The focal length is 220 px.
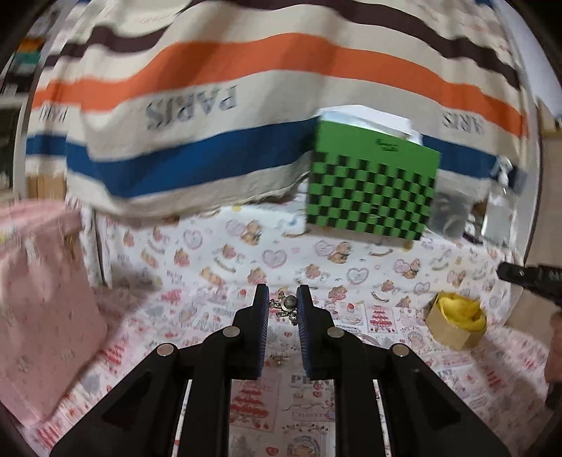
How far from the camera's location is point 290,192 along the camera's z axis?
1.269 ft

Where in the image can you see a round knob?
(291, 303)

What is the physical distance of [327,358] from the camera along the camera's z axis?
0.065 m

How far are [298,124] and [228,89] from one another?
11.2cm

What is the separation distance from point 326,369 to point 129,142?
30.5 cm

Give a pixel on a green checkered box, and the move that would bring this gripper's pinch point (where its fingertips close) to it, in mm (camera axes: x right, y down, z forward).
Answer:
(372, 182), offset (116, -99, 115)

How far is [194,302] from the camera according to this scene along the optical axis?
31.3cm

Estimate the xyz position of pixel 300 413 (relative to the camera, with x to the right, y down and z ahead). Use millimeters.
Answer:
(20, 170, 152)

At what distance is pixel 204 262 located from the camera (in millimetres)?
336

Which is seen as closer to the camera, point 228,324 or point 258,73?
point 258,73

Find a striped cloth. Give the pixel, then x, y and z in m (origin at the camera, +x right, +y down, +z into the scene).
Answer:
[217, 69], at (-0.083, -0.218, 0.216)

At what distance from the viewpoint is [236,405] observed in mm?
154

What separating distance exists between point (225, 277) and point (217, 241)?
0.065 m

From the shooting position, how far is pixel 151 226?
0.324 metres

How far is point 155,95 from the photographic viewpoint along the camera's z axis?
0.188 metres

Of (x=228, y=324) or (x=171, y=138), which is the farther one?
(x=228, y=324)

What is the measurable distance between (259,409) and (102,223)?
1.377 feet

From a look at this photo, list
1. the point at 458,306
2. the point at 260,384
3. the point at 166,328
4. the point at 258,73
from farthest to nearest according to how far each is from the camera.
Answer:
the point at 458,306 → the point at 166,328 → the point at 258,73 → the point at 260,384

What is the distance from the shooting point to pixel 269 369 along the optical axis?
0.670ft

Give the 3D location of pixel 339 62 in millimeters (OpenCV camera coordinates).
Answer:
(102, -294, 271)
